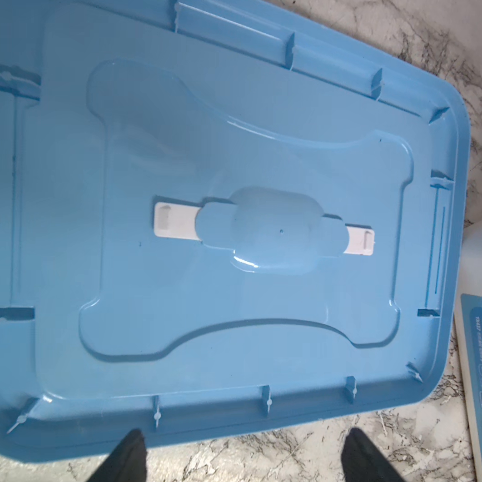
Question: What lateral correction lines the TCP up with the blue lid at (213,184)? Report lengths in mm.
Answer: 16 millimeters to the left.

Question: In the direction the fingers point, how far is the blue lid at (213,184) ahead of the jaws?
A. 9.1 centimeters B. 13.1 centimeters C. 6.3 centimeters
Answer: B.

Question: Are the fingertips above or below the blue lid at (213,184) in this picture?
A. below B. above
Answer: A.

